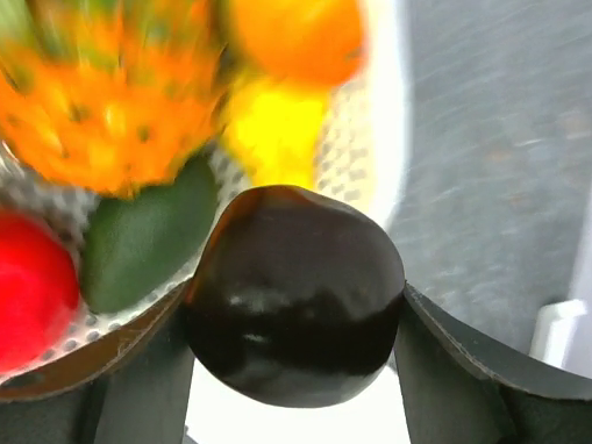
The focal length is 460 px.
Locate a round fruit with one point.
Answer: (294, 296)
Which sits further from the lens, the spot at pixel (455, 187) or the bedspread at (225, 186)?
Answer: bedspread not found
